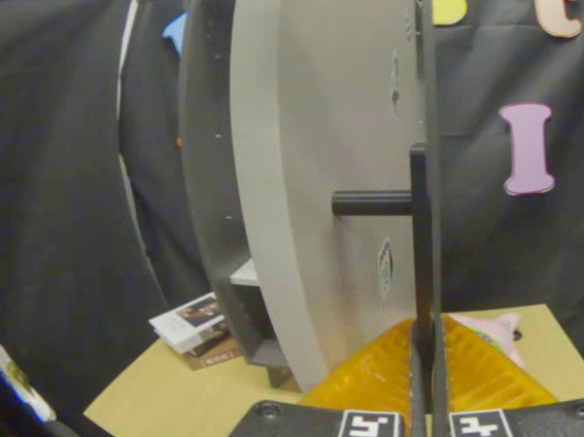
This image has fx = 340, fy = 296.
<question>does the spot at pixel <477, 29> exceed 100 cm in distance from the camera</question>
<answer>nope</answer>
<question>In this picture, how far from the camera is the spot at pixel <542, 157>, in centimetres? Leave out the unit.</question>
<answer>62.4</answer>
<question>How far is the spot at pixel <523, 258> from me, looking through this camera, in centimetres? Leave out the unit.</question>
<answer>71.1</answer>
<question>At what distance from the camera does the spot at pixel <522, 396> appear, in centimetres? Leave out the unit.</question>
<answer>6.2</answer>
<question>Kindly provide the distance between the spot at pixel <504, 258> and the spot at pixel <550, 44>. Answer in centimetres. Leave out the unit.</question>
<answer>66.5</answer>
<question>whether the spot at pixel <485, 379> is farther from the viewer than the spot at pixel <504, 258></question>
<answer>nope</answer>
